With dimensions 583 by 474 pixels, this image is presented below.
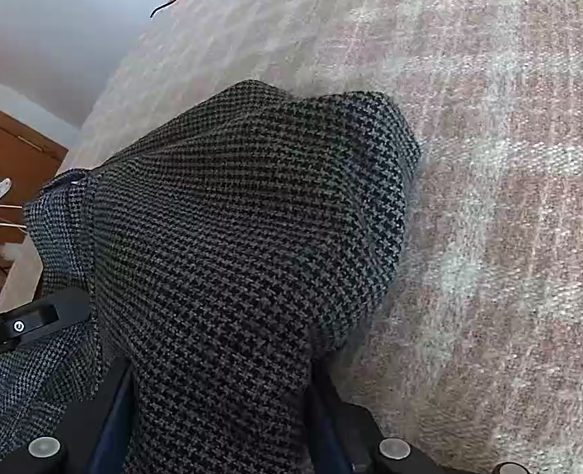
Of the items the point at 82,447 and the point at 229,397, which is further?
the point at 229,397

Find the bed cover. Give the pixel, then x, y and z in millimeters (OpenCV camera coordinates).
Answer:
(548, 194), at (71, -12, 99)

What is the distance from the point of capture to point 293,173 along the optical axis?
4.62 inches

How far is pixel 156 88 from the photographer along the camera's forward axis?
34.6 cm

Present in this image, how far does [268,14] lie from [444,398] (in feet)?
0.848

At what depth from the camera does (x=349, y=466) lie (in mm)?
73

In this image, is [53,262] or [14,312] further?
[53,262]

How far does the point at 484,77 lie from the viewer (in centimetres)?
12.9

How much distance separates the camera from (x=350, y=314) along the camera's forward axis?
0.351 feet

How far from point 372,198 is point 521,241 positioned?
4.3 centimetres

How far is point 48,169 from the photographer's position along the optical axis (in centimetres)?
148.3

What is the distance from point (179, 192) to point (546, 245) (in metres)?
0.115

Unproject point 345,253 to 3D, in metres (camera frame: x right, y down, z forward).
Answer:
(0.014, 0.004, 0.105)

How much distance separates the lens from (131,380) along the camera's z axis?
9.8 centimetres

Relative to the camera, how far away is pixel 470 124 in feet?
0.409

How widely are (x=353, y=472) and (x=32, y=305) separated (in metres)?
0.167

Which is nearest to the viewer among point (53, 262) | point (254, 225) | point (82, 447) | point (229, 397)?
point (82, 447)

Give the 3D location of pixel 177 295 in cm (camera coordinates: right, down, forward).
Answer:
(-3.0, 1.5, 10.8)
